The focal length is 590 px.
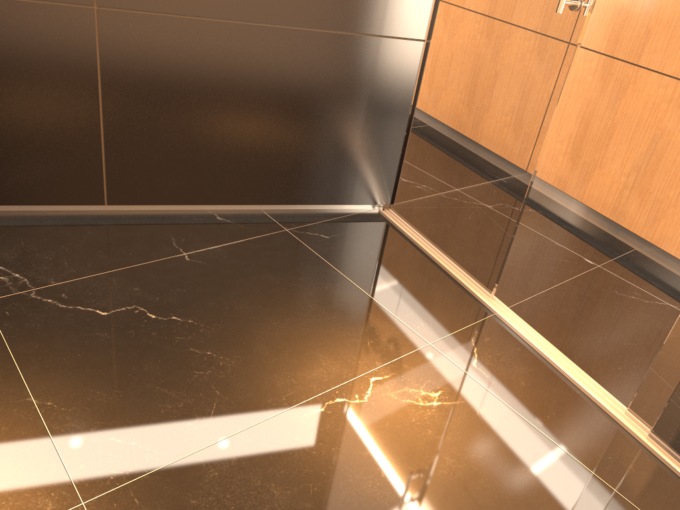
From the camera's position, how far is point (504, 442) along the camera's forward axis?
194 cm

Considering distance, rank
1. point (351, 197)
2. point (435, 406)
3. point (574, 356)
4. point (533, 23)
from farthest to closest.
point (351, 197) → point (574, 356) → point (533, 23) → point (435, 406)

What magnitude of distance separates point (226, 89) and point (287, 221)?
73 centimetres

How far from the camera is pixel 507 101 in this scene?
2.42 metres

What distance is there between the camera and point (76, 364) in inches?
76.3

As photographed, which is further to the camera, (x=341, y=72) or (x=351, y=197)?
(x=351, y=197)

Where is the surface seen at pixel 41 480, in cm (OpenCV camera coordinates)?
(-79, 60, 156)

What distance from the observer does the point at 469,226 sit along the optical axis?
2.71 metres

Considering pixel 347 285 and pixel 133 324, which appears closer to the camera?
pixel 133 324

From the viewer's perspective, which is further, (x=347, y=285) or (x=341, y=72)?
(x=341, y=72)

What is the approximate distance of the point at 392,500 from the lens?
1.68 metres

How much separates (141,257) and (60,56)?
34.4 inches

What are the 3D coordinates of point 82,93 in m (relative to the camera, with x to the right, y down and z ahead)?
(-1.09, -0.68, 2.48)

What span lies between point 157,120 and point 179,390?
130cm

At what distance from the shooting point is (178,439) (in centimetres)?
174

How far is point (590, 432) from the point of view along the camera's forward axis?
204 cm

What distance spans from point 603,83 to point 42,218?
10.0 ft

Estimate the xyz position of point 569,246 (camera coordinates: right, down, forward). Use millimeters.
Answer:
(1282, -50, 3290)

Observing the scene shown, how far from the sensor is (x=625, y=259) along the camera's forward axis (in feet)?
10.7

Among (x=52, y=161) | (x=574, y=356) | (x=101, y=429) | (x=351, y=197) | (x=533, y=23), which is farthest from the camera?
(x=351, y=197)

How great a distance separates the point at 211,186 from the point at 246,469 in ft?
5.14

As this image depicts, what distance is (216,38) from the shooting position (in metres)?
2.53

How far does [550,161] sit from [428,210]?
49.6 inches
